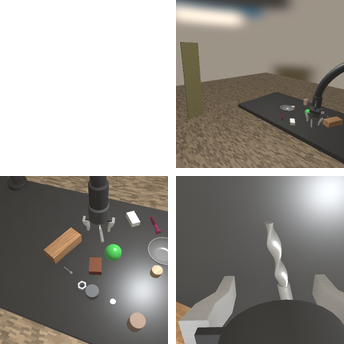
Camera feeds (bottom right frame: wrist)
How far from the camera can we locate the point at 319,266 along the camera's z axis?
150 mm

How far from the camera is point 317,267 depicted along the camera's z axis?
0.151 meters

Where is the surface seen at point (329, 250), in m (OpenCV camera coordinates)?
(0.061, -0.008, 0.143)

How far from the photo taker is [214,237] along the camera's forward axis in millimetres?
137

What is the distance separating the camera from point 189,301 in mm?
164

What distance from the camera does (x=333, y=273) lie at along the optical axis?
6.05 inches

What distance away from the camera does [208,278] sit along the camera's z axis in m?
0.154

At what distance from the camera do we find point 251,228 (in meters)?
0.134

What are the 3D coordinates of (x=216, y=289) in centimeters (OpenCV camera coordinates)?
(-4.2, 2.9, 15.9)

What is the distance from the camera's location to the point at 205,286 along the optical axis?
0.157 meters

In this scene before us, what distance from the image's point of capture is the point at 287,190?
0.400 feet
